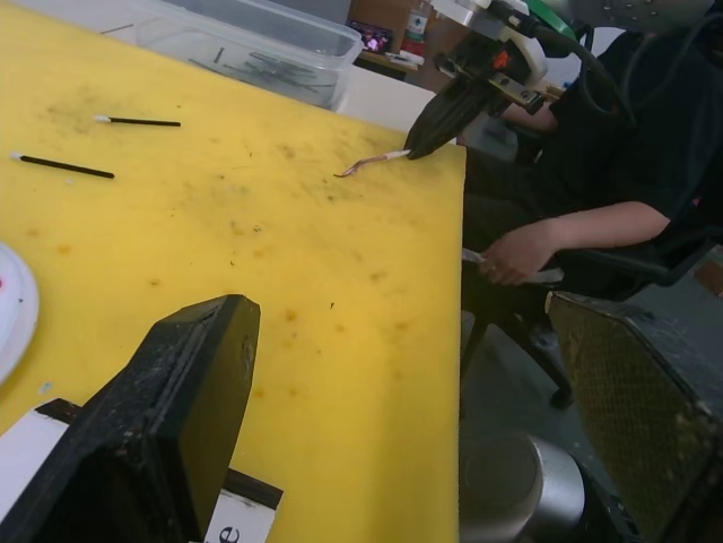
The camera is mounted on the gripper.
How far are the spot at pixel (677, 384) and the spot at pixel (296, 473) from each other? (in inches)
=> 4.9 inches
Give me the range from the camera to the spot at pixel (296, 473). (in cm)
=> 15.1 centimeters
